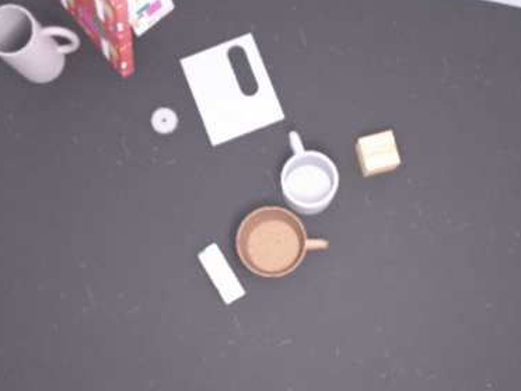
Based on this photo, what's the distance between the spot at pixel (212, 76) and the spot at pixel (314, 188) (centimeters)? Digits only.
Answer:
21
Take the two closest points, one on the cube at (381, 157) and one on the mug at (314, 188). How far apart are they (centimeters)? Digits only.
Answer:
4
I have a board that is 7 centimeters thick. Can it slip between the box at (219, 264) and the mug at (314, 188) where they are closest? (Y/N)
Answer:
Y
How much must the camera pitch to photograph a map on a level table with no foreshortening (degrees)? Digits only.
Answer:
9
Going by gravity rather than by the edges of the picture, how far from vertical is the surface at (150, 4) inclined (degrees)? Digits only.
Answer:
0
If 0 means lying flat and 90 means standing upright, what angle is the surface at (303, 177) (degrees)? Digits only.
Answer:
1
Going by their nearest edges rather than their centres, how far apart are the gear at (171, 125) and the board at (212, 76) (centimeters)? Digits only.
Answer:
3
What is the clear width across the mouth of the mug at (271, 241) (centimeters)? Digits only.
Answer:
8
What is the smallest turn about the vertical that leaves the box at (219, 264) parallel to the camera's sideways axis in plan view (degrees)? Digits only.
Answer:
59
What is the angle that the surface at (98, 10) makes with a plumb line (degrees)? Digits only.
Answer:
15
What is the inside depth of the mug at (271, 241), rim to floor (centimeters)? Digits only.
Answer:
8
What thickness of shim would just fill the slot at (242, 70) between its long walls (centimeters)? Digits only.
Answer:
3
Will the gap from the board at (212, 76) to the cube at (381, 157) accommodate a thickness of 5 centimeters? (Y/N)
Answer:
Y
